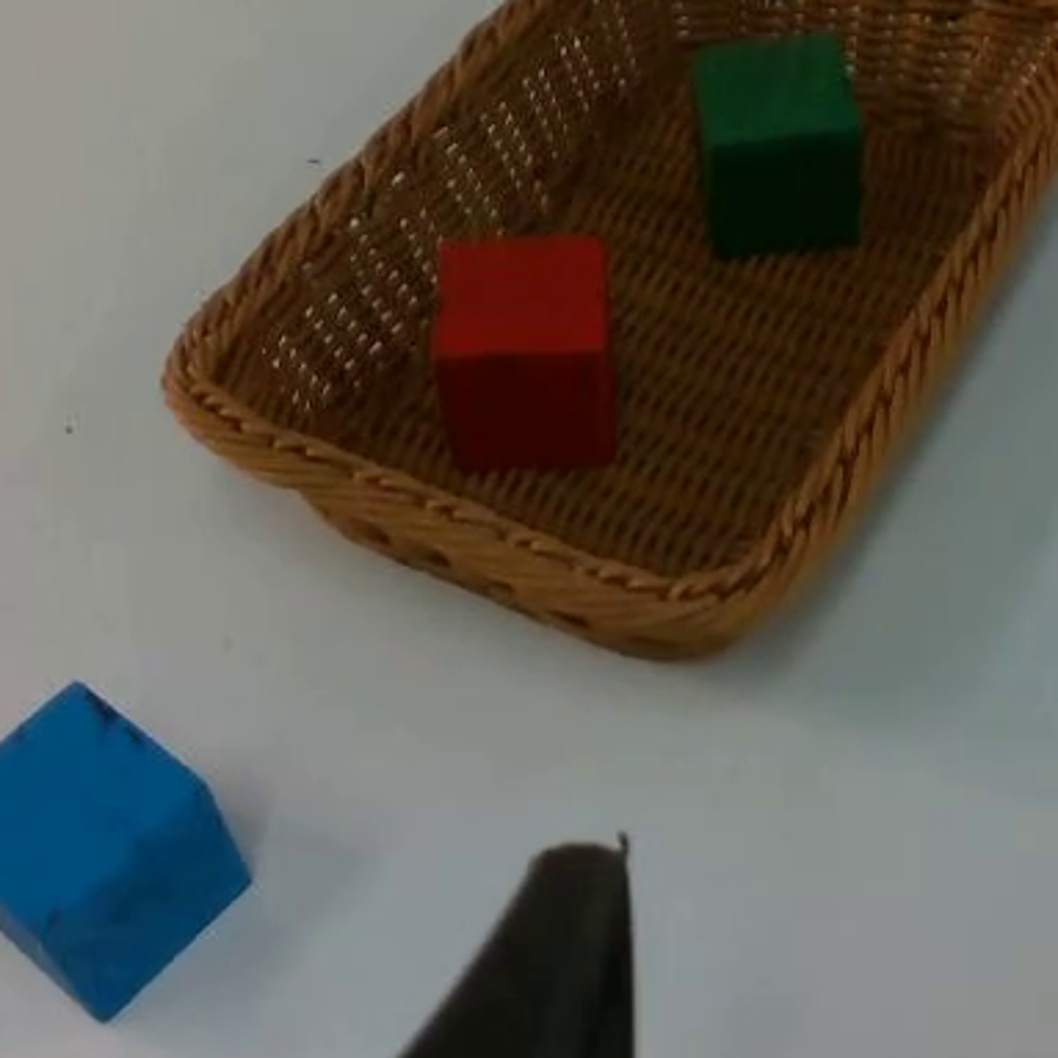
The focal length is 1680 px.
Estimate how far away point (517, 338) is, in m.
0.47
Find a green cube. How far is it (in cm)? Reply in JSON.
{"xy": [780, 125], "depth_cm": 52.7}
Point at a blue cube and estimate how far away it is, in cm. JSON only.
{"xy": [92, 849], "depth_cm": 39.0}
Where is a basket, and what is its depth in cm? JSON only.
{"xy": [774, 374], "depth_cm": 53.0}
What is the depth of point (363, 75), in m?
0.66
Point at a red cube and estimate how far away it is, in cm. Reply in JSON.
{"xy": [523, 324], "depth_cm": 47.5}
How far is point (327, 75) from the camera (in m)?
0.66
